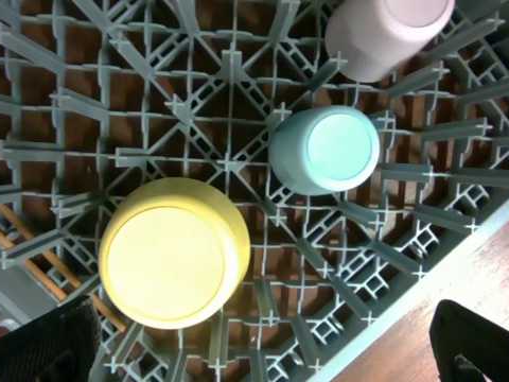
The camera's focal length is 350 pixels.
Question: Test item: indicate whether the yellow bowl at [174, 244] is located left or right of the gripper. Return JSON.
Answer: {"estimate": "left"}

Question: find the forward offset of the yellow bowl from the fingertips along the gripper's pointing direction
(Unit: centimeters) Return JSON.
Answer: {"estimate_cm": 12.9}

